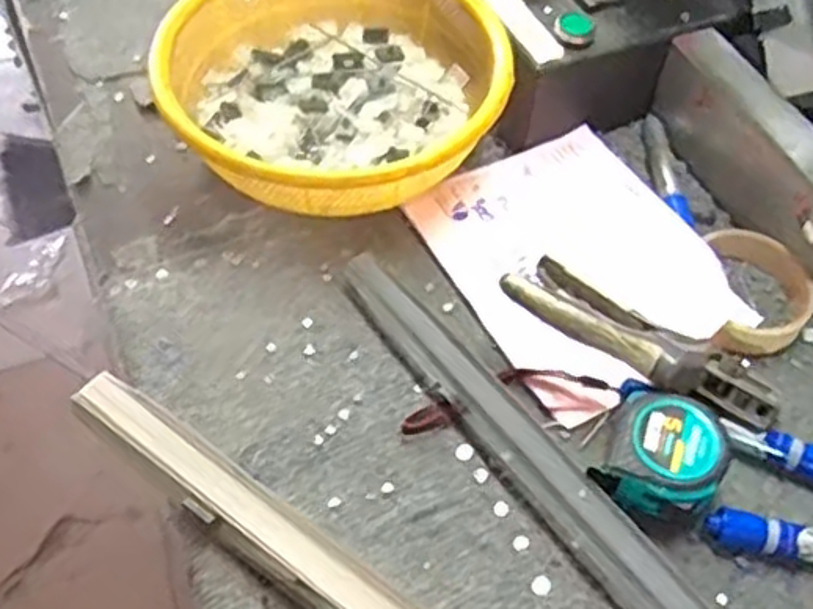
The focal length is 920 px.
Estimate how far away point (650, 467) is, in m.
0.490
